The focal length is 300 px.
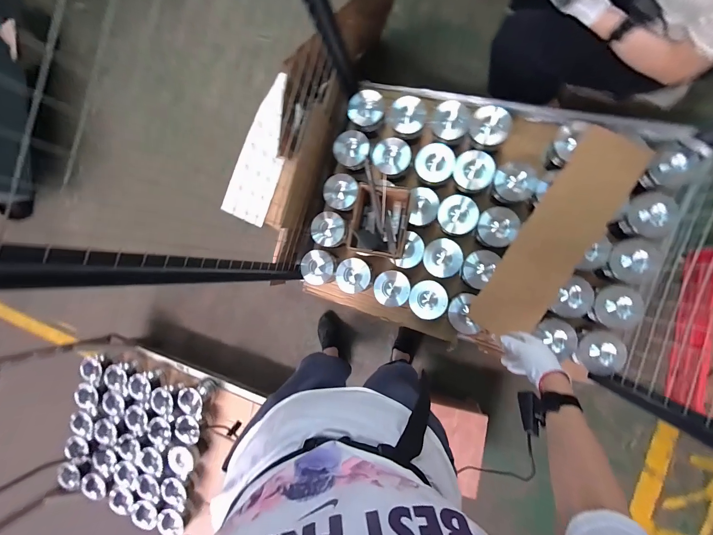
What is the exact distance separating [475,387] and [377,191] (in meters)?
0.821

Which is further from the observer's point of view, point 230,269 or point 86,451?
point 86,451

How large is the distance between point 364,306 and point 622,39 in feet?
3.142

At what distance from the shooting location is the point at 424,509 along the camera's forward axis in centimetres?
24.6

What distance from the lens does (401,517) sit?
0.785 feet

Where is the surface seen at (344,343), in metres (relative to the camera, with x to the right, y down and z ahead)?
(-0.052, 0.336, 1.345)

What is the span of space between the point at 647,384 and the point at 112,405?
1826 mm

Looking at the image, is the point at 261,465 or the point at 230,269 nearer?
the point at 261,465

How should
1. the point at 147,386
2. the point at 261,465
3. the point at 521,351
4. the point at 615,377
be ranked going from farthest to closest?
the point at 147,386 → the point at 615,377 → the point at 521,351 → the point at 261,465

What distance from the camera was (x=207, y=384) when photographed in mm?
1277

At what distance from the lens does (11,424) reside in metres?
1.264

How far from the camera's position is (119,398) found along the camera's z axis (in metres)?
1.272

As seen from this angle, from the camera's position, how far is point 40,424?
134.9 cm

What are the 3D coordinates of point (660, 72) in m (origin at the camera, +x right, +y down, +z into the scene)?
(0.703, -0.451, 0.703)

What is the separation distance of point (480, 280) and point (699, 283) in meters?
0.447

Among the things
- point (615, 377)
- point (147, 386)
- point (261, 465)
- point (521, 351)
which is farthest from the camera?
point (147, 386)

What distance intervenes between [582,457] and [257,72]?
175.7cm

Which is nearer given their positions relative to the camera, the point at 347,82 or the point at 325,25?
the point at 325,25

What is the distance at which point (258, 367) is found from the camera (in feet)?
4.718

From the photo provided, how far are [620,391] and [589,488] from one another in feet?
1.775

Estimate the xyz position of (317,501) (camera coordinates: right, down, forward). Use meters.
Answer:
(-0.033, 0.198, 0.257)

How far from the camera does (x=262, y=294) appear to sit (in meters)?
1.445

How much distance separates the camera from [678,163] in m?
0.776
